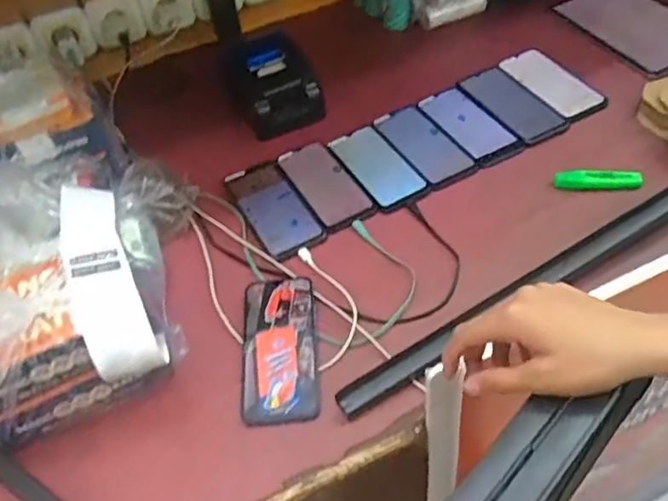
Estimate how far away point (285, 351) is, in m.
0.638
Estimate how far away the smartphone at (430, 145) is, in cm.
83.8
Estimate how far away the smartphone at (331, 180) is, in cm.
80.1
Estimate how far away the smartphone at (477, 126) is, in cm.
85.6
